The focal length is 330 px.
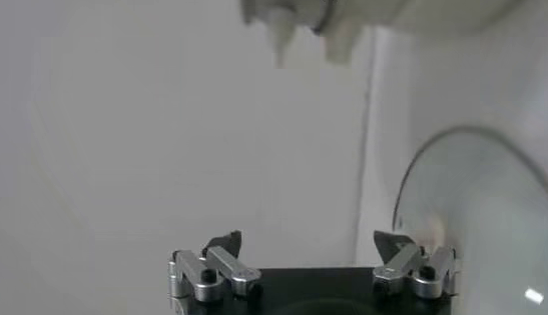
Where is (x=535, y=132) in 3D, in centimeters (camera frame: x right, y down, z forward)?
(19.3, -1.8, 23.1)

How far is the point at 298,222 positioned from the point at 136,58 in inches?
16.63

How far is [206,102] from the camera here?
60.7 centimetres

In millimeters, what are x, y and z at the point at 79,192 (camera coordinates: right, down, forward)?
(-360, 65, 624)

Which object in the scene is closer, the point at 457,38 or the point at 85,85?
the point at 457,38

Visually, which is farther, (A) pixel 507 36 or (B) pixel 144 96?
(B) pixel 144 96

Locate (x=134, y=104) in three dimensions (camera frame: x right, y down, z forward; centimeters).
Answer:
(-25.0, -9.5, 60.3)

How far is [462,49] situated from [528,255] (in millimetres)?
206

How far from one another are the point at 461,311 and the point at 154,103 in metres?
0.553

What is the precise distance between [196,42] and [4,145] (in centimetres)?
38.9

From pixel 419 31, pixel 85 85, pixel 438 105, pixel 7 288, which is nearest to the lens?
pixel 419 31

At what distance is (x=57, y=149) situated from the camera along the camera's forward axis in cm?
60.9

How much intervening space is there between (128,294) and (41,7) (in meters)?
0.542

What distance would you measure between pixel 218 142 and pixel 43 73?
32.3cm

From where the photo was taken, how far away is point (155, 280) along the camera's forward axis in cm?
65.7

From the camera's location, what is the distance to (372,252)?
21.64 inches

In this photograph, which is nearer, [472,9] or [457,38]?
[472,9]

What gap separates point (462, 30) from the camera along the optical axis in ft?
0.955

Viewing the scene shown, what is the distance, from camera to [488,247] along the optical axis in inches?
10.73

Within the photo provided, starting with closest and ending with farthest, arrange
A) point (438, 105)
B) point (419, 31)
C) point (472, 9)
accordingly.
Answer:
point (472, 9) < point (419, 31) < point (438, 105)

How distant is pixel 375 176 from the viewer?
555 mm

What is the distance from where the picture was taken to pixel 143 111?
0.606m

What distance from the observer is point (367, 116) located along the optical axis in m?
0.611
